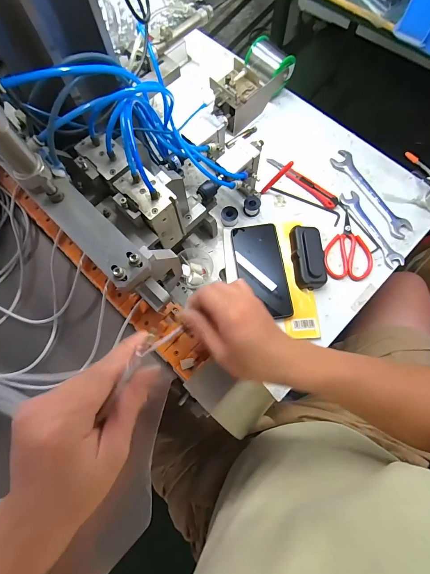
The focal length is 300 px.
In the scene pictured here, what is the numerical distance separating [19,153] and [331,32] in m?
1.725

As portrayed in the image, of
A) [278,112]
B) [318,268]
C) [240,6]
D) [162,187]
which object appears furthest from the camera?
[240,6]

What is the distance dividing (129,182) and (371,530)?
387mm

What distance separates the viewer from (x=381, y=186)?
54.5 cm

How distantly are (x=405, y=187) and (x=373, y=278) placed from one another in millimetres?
199

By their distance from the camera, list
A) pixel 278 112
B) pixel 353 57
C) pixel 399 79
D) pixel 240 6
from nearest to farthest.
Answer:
pixel 278 112 → pixel 399 79 → pixel 353 57 → pixel 240 6

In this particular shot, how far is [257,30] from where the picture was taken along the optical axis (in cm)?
140.1

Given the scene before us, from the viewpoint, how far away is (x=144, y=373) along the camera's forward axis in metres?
0.215

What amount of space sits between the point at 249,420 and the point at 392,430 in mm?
151

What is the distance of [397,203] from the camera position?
0.533 metres

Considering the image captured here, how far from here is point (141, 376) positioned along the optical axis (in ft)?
0.701

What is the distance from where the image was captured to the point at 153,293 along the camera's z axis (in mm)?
327

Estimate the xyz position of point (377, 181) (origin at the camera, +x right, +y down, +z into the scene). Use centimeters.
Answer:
(29.8, -19.3, 54.4)

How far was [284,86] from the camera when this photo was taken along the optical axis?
0.595 m

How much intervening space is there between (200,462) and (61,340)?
0.306m

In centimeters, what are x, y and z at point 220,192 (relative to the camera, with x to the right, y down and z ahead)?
(1.1, -17.7, 55.6)

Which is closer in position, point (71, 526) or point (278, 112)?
point (71, 526)

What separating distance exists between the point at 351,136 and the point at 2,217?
62.0 cm

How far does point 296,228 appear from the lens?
499mm

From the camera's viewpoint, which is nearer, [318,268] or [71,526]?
[71,526]

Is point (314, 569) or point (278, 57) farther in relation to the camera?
point (278, 57)

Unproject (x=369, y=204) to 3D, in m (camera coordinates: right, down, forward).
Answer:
(0.278, -0.149, 0.535)

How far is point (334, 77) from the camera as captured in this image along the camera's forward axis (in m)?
1.400
